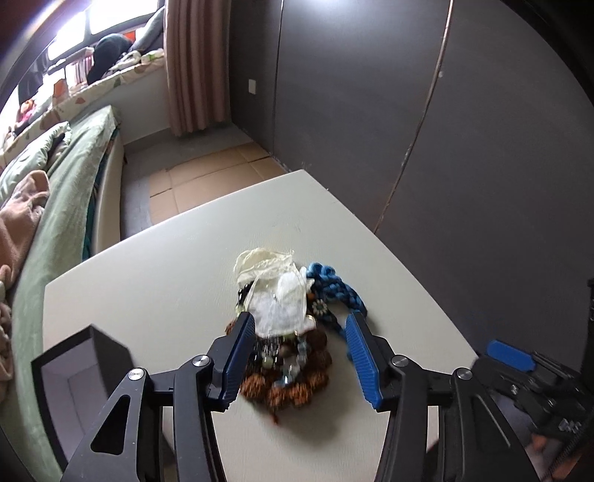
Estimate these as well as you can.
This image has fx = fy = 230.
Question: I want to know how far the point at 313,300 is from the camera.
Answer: About 19.0 centimeters

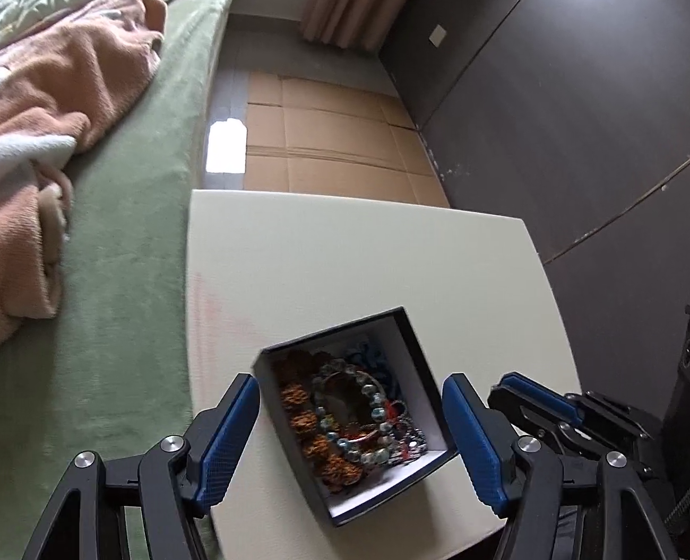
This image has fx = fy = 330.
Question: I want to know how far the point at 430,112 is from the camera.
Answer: About 114.0 centimeters

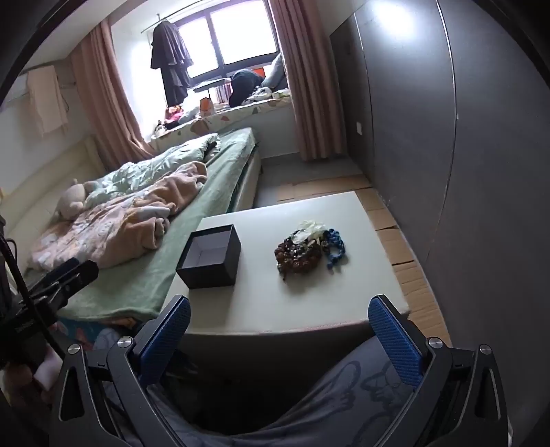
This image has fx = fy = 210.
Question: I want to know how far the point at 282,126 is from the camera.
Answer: About 172.7 centimeters

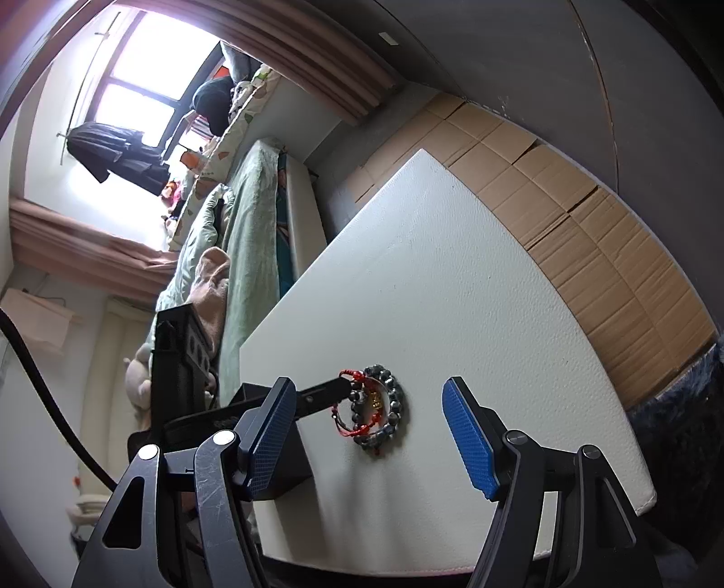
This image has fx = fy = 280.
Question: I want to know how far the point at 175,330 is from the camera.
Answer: About 16.9 centimeters

